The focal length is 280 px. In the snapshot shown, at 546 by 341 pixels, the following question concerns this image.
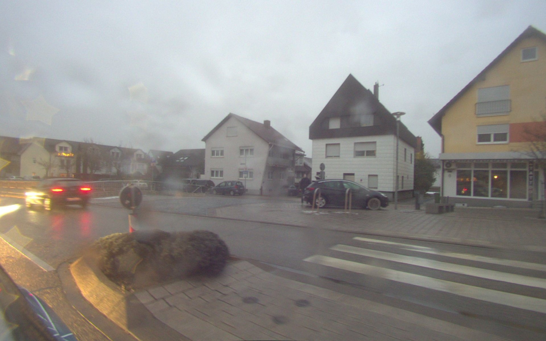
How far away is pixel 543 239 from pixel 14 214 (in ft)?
59.2

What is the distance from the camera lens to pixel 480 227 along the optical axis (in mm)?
8460

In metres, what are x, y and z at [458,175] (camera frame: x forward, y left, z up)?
(22.62, -15.13, -0.43)

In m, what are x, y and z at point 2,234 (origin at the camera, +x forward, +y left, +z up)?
(7.72, 7.25, -1.72)

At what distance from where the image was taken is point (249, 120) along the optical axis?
40.2 metres

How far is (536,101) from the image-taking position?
20.0 m

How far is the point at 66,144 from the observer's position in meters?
60.5

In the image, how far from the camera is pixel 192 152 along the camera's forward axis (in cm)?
6174

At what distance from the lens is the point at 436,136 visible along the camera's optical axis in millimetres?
23563

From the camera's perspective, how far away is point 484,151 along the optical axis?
21.6m

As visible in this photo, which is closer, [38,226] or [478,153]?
[38,226]

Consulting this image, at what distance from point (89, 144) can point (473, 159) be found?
209ft

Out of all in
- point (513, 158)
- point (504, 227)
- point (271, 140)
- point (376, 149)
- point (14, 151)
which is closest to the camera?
point (504, 227)

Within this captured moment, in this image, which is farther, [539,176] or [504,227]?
[539,176]

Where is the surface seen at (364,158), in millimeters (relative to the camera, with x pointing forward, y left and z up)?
(28366, -9626, 1117)

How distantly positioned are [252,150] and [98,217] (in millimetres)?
25454

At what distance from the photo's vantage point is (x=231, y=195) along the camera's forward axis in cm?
3169

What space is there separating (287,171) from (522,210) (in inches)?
1025

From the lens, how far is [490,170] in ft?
70.4

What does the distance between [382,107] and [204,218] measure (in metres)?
22.9

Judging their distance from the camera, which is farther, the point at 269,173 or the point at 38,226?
the point at 269,173

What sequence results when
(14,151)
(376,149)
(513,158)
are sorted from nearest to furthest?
1. (513,158)
2. (376,149)
3. (14,151)

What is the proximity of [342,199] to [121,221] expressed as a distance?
31.1ft
